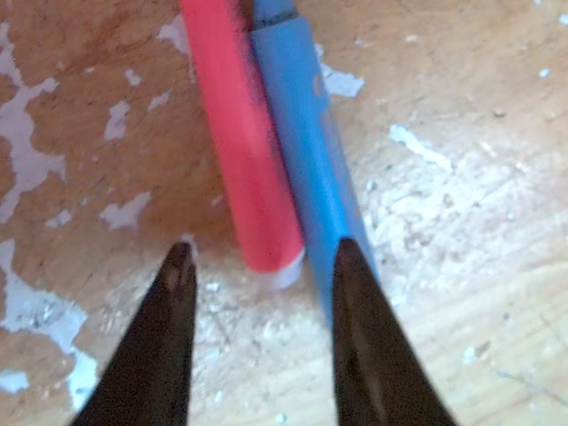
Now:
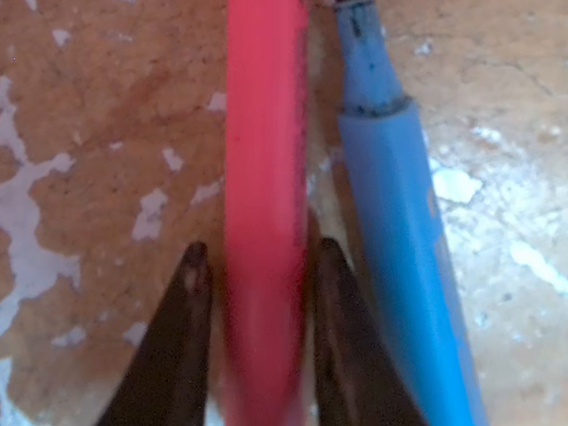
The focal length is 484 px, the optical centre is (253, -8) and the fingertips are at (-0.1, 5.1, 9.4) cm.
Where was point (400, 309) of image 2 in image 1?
[298, 166]
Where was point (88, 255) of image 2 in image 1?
[71, 154]
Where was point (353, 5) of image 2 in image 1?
out of view
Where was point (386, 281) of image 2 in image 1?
[287, 147]
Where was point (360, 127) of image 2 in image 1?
[262, 34]
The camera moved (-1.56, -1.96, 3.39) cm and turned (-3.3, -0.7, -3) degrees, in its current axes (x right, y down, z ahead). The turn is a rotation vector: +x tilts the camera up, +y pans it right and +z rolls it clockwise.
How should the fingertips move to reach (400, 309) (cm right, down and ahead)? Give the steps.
In image 1: (298, 166)
Lens distortion: small
With the camera's turn undone = (298, 166) rotated by (3.3, 0.7, 3) degrees = (295, 138)
Parallax in y = 138 - 309 = -171 px
Pixels from centre = 138 - (-8) = 146 px
Depth = (focal length × move down - pixels from centre × move ahead) / parallax = (484 × (-1.96) - 146 × 3.39) / (-171) = (-948.64 - 494.94) / (-171) = -1443.58 / (-171) = 8.4 cm
Right of the camera ≈ 2.6 cm
Down from the camera ≈ 5.2 cm
From the fingertips = (right, down, depth) - fingertips = (2.6, 5.2, 8.4) - (-0.1, 5.1, 9.4) = (2.7, 0.1, -1.0) cm
Between the fingers? maybe
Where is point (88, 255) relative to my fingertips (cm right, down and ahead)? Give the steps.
In image 1: (71, 154)
Lens distortion: small
With the camera's turn undone = (71, 154) rotated by (3.3, 0.7, 3) degrees = (73, 114)
Parallax in y = 114 - 255 = -141 px
Pixels from centre = 114 - (-8) = 122 px
Depth = (focal length × move down - pixels from centre × move ahead) / parallax = (484 × (-1.96) - 122 × 3.39) / (-141) = (-948.64 - 413.58) / (-141) = -1362.22 / (-141) = 9.7 cm
Right of the camera ≈ -3.3 cm
Down from the camera ≈ 4.9 cm
From the fingertips = (right, down, depth) - fingertips = (-3.3, 4.9, 9.7) - (-0.1, 5.1, 9.4) = (-3.2, -0.2, 0.3) cm
Between the fingers? maybe
